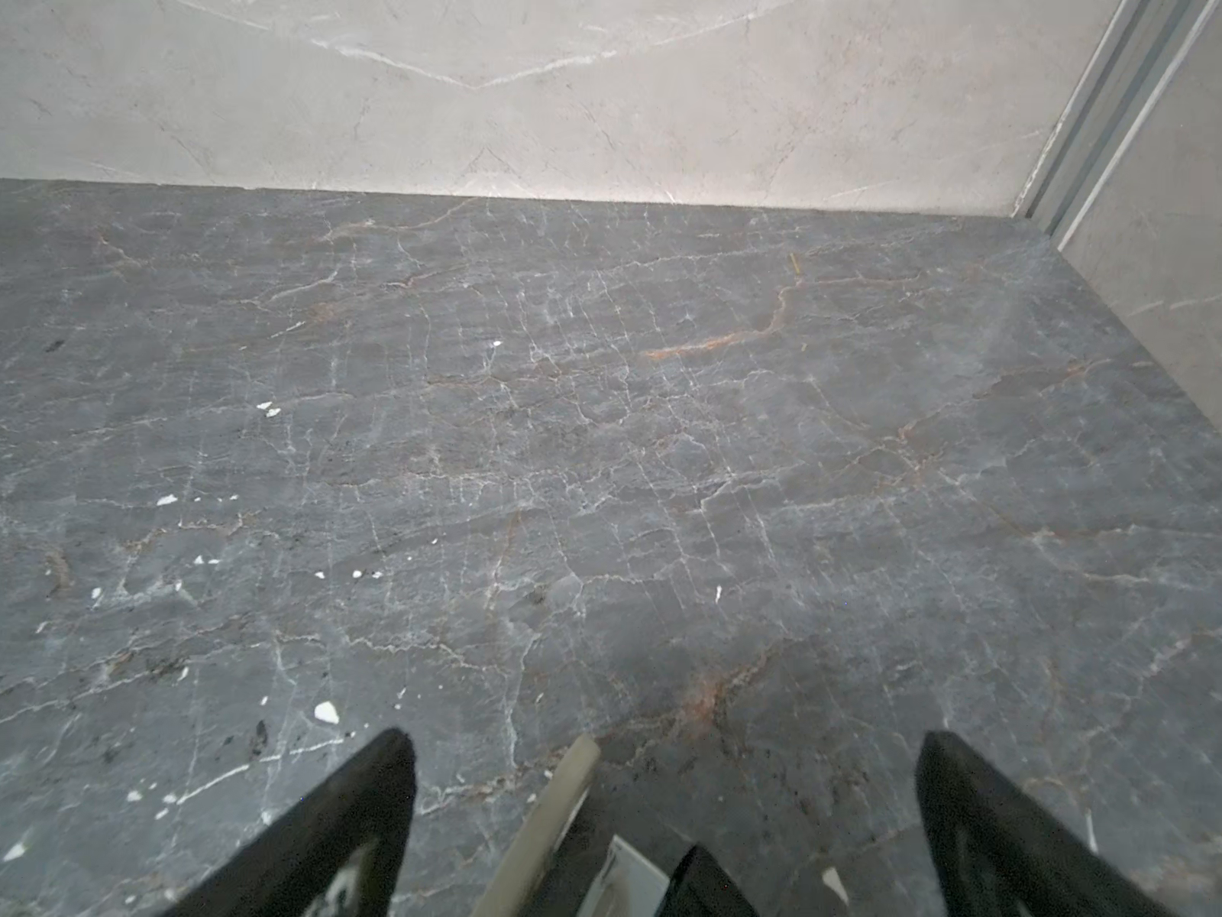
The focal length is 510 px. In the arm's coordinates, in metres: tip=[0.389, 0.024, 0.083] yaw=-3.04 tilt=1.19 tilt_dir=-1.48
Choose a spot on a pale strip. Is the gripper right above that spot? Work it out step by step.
Pale strip: at (554, 811)
Where the gripper would land: (655, 825)
Gap right in the picture: about -0.024 m
Gap up in the picture: about -0.003 m
Picture right, in the arm's axes = (cos(yaw), sin(yaw)) = (cos(-3.04), sin(-3.04)) = (-0.995, -0.101)
Picture up, in the arm's axes = (-sin(yaw), cos(yaw)) = (0.101, -0.995)
Move = gap right * picture right + gap up * picture up = -0.024 * (-0.995, -0.101) + (-0.003) * (0.101, -0.995) = (0.024, 0.005) m
Goal = tip + move = (0.389, 0.024) + (0.024, 0.005) = (0.413, 0.029) m
Distance to move = sqrt(0.024^2 + 0.005^2) = 0.025 m
Lined up (within 0.02 m)? 0.025 >= 0.02, so no
